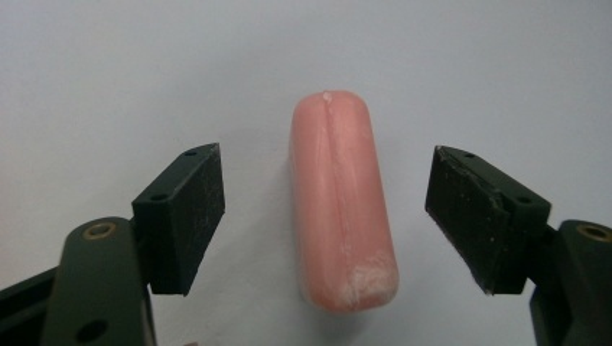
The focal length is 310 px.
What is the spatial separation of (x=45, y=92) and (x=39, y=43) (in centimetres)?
3.4

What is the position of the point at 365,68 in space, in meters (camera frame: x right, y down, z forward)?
(0.035, -0.062, 0.186)

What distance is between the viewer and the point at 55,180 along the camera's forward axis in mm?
150

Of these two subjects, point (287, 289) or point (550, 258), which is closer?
point (550, 258)

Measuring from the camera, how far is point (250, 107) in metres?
0.17

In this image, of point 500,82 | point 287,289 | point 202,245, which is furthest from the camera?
point 500,82

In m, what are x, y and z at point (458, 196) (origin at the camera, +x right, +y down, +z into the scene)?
(0.044, 0.007, 0.091)

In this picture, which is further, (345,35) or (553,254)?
(345,35)

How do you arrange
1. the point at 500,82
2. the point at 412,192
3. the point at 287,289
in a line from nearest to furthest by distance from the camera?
the point at 287,289, the point at 412,192, the point at 500,82

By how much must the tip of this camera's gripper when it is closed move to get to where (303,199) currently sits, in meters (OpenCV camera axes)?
(-0.006, 0.014, 0.000)

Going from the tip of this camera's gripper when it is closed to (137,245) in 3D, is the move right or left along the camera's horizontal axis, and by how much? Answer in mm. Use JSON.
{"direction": "left", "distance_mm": 44}

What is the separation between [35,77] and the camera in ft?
0.55

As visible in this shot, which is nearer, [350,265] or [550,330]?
[550,330]

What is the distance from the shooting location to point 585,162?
176mm

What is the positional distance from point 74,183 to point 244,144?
0.274ft

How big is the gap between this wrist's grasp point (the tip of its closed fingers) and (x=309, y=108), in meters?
0.02

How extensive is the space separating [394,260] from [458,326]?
0.07m

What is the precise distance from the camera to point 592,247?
6.4 cm

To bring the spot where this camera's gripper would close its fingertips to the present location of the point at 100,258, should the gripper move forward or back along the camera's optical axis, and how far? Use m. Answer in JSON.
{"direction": "back", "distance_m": 0.045}

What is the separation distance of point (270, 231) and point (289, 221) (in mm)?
10

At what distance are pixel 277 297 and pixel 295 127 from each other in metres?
0.08

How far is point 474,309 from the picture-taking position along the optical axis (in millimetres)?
145

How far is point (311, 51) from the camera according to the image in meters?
0.19

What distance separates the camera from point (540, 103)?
7.37 inches

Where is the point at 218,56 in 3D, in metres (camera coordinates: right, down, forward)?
(-0.051, -0.068, 0.182)

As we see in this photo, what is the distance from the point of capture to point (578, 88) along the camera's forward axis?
0.632 feet

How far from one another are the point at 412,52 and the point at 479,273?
0.15m
